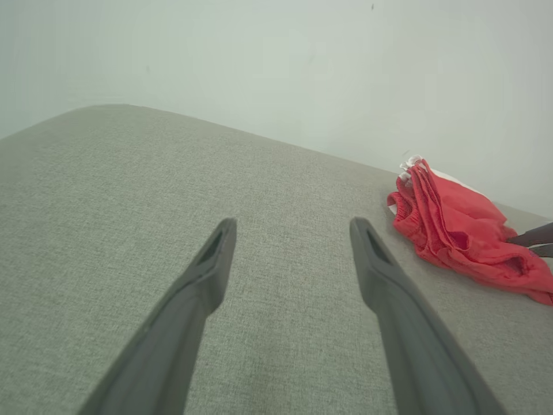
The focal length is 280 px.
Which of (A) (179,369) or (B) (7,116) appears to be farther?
(B) (7,116)

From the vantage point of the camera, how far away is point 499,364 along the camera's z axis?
8.01 inches

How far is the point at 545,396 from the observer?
18.9cm

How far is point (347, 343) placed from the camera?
19.3 centimetres

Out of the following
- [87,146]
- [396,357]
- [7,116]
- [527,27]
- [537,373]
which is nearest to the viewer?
[396,357]

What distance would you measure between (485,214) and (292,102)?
438 mm

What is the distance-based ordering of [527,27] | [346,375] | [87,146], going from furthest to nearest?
[527,27], [87,146], [346,375]

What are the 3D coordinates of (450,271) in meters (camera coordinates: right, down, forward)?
(0.179, 0.065, 0.272)

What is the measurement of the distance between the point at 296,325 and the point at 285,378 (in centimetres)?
3.6

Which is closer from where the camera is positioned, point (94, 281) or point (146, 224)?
point (94, 281)

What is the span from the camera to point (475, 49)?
1.724 ft

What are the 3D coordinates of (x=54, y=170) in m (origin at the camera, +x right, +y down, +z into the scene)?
(-0.220, -0.036, 0.281)

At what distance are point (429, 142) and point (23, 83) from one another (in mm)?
941

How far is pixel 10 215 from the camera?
22.5cm

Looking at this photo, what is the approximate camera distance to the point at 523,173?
63.6 cm

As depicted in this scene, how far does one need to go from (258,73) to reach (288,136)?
14.7 centimetres

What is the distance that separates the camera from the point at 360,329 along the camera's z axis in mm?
203

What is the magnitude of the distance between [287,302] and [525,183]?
2.510 feet

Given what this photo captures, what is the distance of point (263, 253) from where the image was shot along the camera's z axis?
239 millimetres

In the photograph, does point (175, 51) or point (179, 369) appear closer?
point (179, 369)

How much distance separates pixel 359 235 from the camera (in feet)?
0.306

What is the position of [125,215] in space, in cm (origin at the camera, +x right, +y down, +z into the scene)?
(-13.0, 0.7, 24.6)

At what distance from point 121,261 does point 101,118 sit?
0.295m
